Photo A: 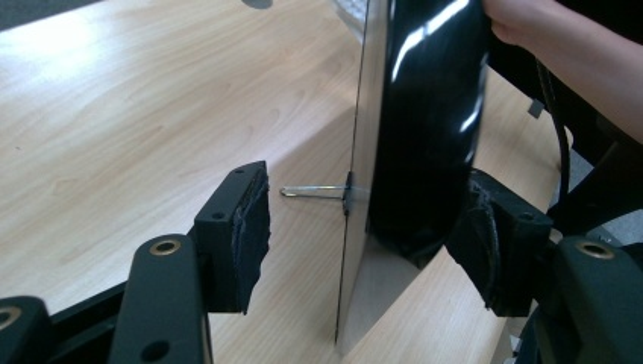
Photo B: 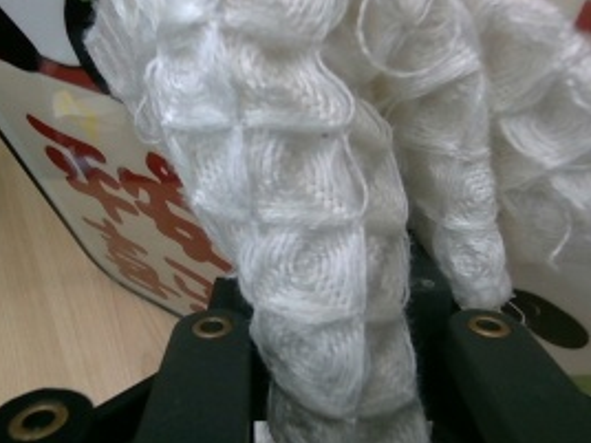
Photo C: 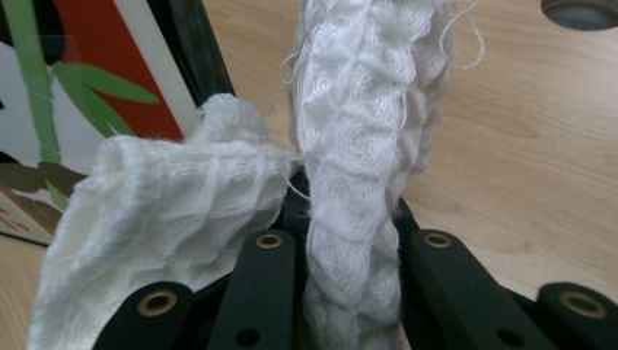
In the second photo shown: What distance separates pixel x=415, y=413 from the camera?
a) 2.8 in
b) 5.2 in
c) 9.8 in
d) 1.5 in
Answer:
a) 2.8 in
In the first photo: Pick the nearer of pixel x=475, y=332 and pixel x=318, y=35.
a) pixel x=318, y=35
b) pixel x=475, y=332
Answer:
b) pixel x=475, y=332
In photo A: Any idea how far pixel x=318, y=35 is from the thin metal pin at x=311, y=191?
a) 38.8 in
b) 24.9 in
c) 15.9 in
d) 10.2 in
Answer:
d) 10.2 in
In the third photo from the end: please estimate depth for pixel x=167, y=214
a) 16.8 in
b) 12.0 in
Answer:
b) 12.0 in
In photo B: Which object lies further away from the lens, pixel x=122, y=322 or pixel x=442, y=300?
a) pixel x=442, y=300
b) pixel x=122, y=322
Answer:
b) pixel x=122, y=322
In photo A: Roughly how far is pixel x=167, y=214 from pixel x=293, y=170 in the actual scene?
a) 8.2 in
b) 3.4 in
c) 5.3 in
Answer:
c) 5.3 in
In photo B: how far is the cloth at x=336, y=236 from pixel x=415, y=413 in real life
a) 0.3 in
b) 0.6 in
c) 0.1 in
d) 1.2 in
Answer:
d) 1.2 in
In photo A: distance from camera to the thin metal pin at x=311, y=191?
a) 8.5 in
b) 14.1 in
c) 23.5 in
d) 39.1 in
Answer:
b) 14.1 in
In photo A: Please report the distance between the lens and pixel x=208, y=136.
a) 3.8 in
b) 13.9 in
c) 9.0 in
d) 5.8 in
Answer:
b) 13.9 in
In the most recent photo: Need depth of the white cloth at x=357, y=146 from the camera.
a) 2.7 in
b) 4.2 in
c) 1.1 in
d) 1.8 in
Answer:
a) 2.7 in
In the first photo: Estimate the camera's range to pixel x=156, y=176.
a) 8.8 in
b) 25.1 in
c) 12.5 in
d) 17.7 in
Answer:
c) 12.5 in
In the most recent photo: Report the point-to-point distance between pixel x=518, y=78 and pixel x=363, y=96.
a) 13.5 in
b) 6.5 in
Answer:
b) 6.5 in
